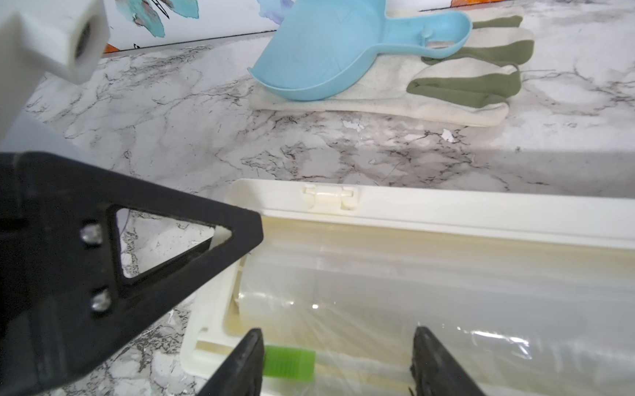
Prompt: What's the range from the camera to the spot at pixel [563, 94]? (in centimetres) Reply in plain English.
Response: From the lens, the spot at pixel [563, 94] is about 19.3 cm away.

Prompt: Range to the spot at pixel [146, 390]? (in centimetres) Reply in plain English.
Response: The spot at pixel [146, 390] has a depth from the camera of 19.0 cm.

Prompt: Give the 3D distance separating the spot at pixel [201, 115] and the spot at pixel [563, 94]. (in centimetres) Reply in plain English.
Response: From the spot at pixel [201, 115] to the spot at pixel [563, 94] it is 34.8 cm.

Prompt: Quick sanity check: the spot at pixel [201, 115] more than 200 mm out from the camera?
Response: yes

